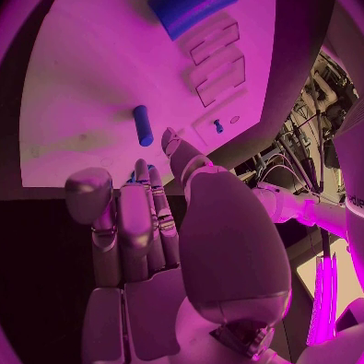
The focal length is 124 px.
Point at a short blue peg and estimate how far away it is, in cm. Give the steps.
Location: (143, 124)
Endpoints: (139, 106), (147, 146)
Apparent size = sqrt((147 - 139)**2 + (146 - 106)**2) = 41 px
True size ~ 4.2 cm
Depth = focal length * true size / apparent size = 124 * 4.2 / 41 = 12.7 cm
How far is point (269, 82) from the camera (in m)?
0.17
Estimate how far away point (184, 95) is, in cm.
14.6
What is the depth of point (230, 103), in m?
0.18
